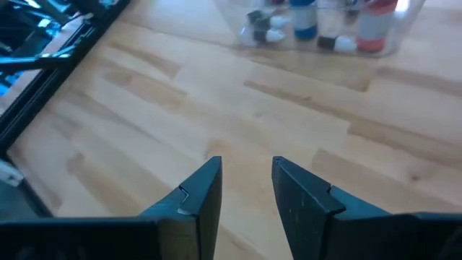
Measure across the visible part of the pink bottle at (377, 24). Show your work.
True size ≈ 3.5 cm
Endpoints: (358, 20), (389, 28)
Apparent size = sqrt((389 - 358)^2 + (28 - 20)^2) = 32 px
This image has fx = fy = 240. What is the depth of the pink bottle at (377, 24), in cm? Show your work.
Distance from the camera = focal length * true size / apparent size = 240 * 3.5 / 32 = 26.2 cm
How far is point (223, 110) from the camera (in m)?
0.34
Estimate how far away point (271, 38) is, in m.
0.37
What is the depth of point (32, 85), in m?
0.54
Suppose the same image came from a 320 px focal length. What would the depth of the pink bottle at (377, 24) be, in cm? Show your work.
Distance from the camera = focal length * true size / apparent size = 320 * 3.5 / 32 = 35.0 cm
